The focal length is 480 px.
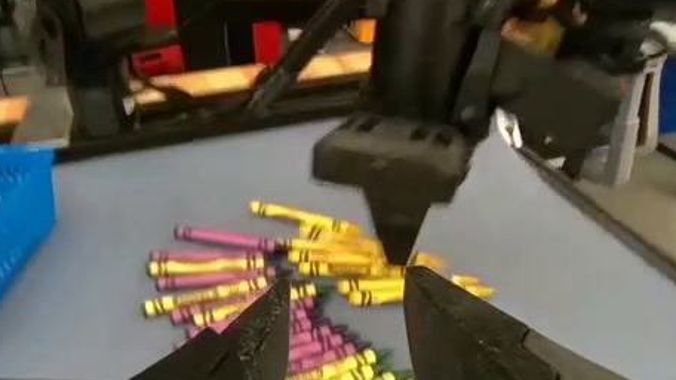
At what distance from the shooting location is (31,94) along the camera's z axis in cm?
48.4

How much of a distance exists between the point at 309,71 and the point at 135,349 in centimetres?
41.3

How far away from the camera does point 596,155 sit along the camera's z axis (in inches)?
47.12

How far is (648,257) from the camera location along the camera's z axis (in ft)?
1.177

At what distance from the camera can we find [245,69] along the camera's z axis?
0.609 metres

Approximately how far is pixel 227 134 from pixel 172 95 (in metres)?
0.078

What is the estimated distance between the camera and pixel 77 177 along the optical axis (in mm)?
403

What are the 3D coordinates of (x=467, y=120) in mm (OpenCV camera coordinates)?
(58, -31, 226)

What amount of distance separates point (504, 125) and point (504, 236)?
155 millimetres

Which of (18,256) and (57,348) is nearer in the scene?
(57,348)

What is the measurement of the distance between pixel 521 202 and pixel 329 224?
16.1 centimetres

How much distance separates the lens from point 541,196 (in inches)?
16.26

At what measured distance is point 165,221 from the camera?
36.1 centimetres

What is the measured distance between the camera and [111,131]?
0.431m

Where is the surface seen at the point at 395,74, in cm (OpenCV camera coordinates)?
(2.5, -5.3, 22.6)

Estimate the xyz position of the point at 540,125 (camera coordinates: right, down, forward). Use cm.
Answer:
(9.2, -2.9, 23.0)

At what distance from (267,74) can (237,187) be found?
12.4cm

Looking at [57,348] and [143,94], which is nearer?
[57,348]

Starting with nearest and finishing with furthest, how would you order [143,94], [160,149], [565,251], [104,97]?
[565,251] → [104,97] → [160,149] → [143,94]

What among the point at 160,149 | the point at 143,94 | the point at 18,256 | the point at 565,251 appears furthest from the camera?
the point at 143,94

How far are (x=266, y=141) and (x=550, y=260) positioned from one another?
263 mm

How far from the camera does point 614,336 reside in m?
0.300

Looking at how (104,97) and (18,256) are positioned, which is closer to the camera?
(18,256)
